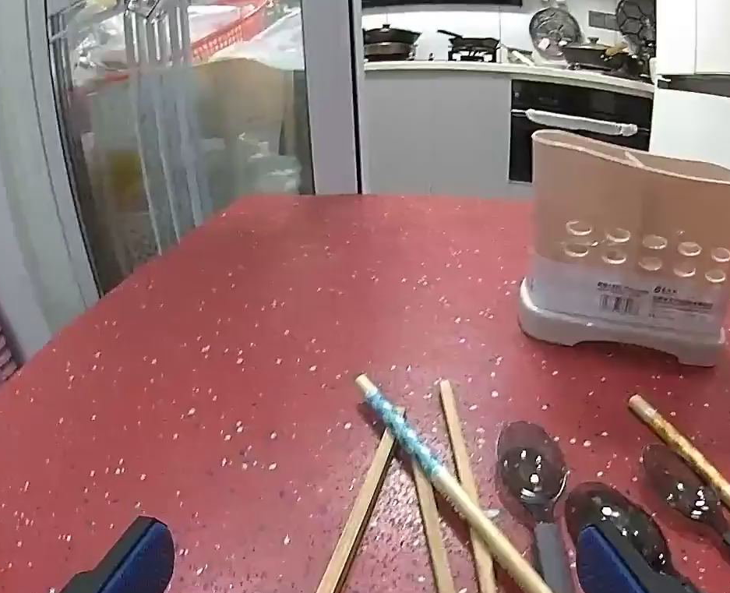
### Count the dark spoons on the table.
three

### How far does the camera sit from the spot at pixel [209, 110]?
778 millimeters

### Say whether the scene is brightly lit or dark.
brightly lit

### depth from camera for the spot at pixel [217, 337]
334 millimeters

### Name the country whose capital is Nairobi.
Kenya

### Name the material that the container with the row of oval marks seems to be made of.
plastic

